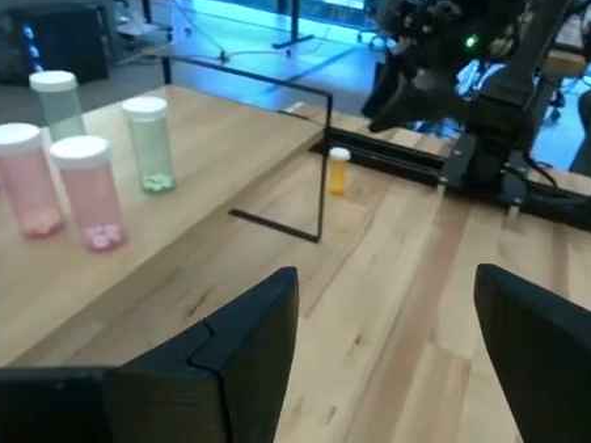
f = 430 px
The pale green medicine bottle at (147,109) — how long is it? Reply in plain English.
close to 6.5cm
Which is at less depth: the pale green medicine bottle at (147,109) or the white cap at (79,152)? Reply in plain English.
The white cap is closer to the camera.
